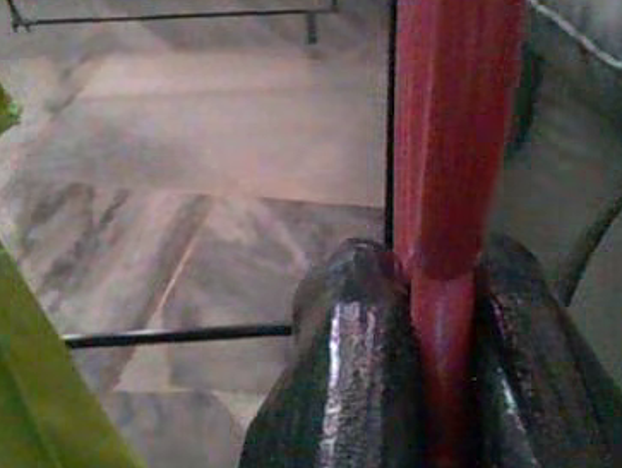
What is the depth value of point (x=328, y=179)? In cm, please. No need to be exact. 106
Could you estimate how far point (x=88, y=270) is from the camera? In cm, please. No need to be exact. 97
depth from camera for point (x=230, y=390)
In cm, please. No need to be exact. 88
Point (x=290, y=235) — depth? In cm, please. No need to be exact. 100
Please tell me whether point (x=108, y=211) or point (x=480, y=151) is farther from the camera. point (x=108, y=211)
